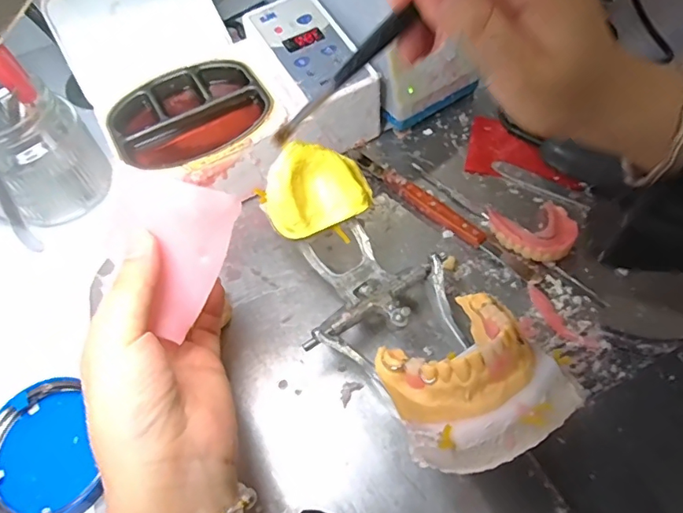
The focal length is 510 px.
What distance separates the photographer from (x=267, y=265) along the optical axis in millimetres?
353

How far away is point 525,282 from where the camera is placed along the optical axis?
332 millimetres

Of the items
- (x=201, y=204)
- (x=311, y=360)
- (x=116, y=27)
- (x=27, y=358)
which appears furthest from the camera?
(x=116, y=27)

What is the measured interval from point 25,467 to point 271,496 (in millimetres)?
147

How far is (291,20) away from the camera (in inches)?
15.21

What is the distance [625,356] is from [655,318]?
59 mm

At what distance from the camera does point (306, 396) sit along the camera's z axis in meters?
0.304

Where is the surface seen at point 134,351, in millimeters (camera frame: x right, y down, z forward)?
(-84, 38, 207)

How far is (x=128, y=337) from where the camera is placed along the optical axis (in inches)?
8.18

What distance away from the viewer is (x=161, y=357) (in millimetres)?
214

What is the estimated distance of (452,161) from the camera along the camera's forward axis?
392mm

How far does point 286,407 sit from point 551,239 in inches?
7.89

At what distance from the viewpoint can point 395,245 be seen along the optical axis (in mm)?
353

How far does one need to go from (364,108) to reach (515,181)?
0.124 metres

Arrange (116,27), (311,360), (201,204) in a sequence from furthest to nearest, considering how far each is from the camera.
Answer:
1. (116,27)
2. (311,360)
3. (201,204)

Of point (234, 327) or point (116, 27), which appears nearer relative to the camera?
point (234, 327)

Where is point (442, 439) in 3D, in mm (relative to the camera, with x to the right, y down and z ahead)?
(42, 76, 213)

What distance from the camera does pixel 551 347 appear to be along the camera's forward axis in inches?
12.24

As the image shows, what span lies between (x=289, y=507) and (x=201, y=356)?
0.093 m

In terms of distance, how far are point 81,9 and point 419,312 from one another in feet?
1.158

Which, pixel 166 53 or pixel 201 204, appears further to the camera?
pixel 166 53

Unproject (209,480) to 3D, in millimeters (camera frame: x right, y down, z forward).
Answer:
(-53, 90, 205)
